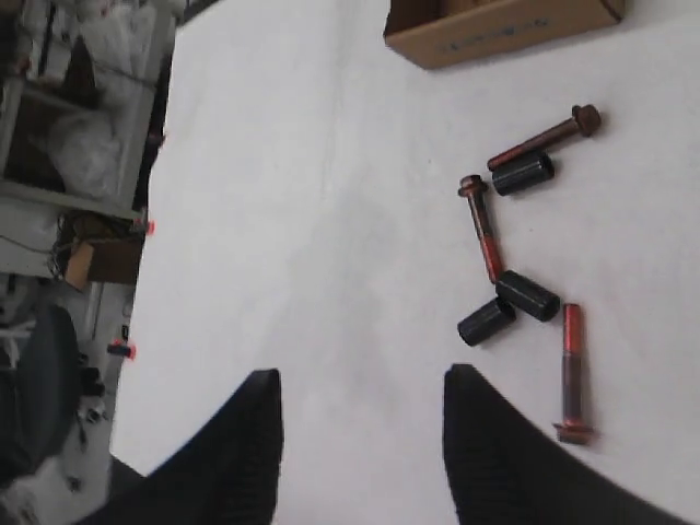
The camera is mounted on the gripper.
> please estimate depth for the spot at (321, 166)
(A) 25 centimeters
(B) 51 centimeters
B
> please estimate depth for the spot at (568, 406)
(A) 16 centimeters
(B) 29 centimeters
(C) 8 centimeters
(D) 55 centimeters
B
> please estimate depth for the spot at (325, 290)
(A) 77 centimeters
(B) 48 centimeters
B
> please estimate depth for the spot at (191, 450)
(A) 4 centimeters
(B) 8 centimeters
B
